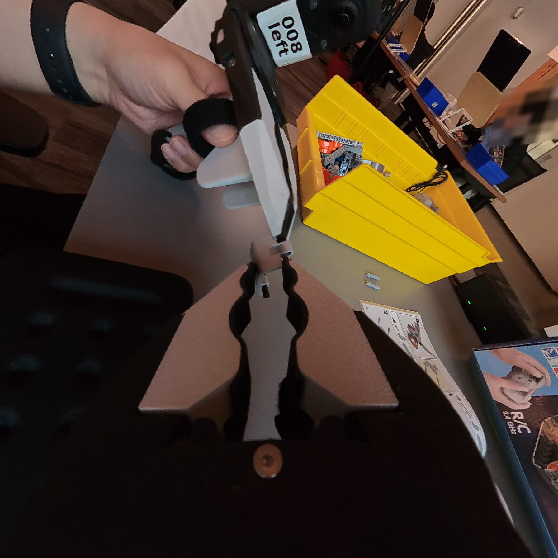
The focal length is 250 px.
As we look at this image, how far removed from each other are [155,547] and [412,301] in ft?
1.344

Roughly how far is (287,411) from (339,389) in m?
0.137

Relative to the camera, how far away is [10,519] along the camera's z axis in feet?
0.279

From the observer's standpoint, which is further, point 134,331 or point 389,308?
point 389,308

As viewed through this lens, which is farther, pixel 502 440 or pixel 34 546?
pixel 502 440

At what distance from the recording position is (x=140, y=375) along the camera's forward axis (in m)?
0.070

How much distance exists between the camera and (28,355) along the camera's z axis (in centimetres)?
11.0

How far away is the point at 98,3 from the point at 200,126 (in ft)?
7.715

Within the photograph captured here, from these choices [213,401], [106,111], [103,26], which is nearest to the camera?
[213,401]

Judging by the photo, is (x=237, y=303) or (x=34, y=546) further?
(x=237, y=303)

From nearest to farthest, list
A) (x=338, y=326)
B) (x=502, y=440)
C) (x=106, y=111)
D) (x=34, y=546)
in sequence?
1. (x=34, y=546)
2. (x=338, y=326)
3. (x=502, y=440)
4. (x=106, y=111)

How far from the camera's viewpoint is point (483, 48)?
5.054 meters

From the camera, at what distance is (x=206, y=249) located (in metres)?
0.220

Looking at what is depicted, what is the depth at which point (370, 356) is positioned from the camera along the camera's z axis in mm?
78

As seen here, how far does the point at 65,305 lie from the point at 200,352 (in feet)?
0.329

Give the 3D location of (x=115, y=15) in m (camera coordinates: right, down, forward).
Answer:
(-1.023, -1.644, 1.606)

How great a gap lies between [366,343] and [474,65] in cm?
758.1

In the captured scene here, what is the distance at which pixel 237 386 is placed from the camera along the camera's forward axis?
2.74 inches

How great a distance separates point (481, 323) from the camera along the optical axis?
0.464m

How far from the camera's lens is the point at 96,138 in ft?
3.568

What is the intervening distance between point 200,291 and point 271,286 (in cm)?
7.0

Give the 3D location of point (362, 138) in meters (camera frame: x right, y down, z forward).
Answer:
(0.137, -0.229, 0.424)

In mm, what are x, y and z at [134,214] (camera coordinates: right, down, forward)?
(-114, -50, 198)
